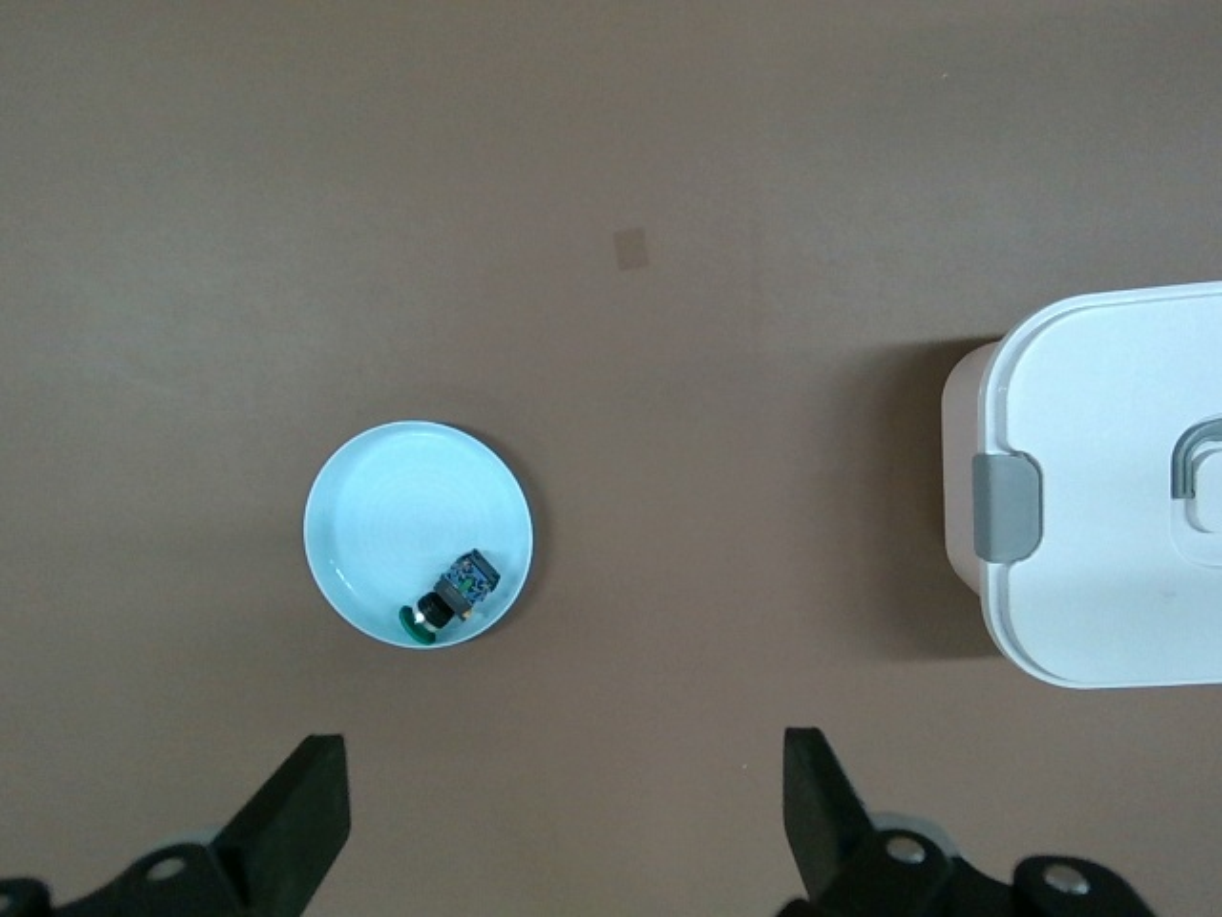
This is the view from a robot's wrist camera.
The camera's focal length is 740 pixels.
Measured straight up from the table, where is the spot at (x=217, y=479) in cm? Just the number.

0.0

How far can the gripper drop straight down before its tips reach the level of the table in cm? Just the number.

43.4

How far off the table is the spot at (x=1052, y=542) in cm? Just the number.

15.4

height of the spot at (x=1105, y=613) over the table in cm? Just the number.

15.5

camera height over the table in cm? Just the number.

58.9

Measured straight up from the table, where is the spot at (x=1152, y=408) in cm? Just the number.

15.4

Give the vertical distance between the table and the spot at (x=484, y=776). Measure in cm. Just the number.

0.0

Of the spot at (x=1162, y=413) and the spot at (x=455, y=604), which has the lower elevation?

spot at (x=455, y=604)

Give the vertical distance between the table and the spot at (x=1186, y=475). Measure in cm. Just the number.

15.5

